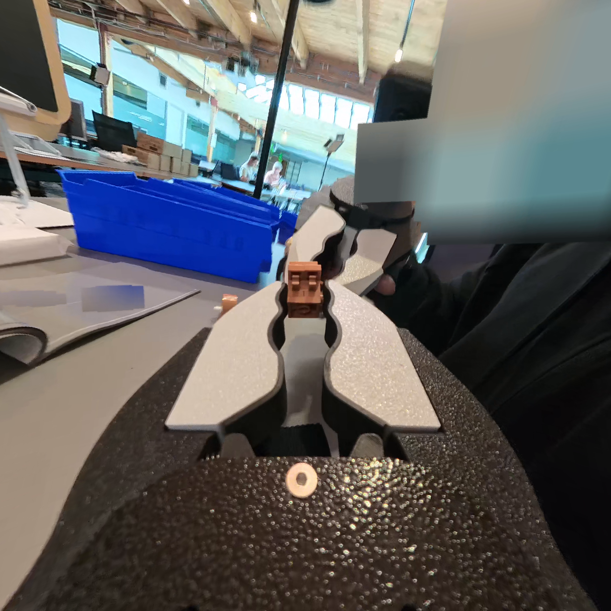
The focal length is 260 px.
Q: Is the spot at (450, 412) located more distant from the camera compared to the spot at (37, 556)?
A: No.
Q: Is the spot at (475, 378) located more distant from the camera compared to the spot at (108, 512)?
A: Yes.
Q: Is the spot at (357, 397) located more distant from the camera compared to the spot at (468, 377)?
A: No.
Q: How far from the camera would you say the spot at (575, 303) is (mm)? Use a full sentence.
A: The spot at (575, 303) has a depth from the camera of 198 mm.
